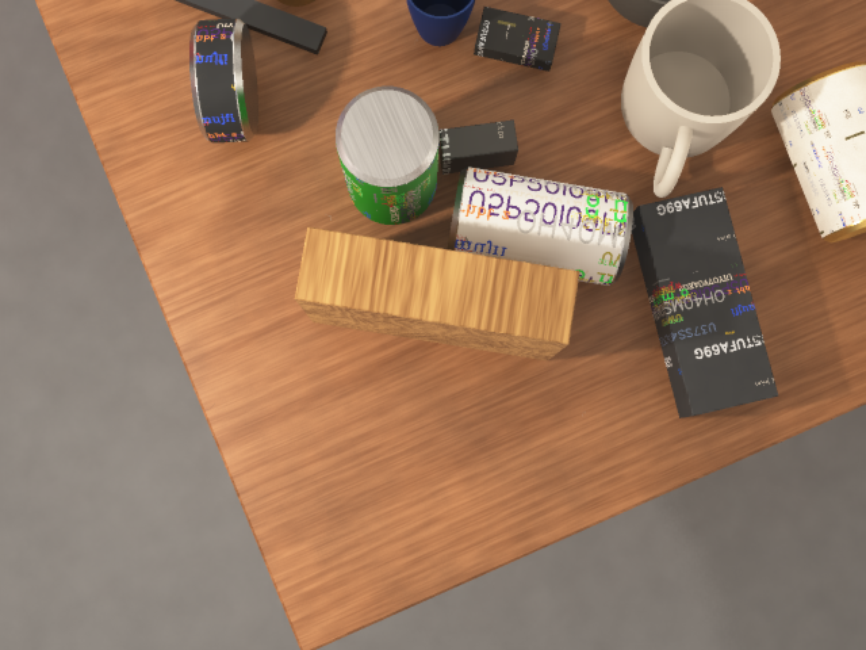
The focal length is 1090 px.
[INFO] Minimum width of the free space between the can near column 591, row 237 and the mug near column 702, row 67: 0.7in
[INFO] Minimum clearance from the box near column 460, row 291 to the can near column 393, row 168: 1.3in
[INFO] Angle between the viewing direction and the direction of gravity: 7 degrees
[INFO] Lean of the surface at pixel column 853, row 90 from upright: 85 degrees
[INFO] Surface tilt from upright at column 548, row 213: 85 degrees
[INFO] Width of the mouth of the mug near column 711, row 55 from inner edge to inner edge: 3.2in
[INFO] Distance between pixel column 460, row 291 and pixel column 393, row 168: 3.5in
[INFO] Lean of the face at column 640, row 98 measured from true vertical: 1 degree
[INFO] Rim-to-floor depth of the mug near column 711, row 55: 3.6in
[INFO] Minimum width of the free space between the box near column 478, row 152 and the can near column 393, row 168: 0.2in
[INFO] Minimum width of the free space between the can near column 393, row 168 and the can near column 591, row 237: 0.6in
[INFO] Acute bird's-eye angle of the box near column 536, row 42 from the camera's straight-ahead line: 82 degrees
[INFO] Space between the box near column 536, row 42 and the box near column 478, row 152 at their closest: 2.2in
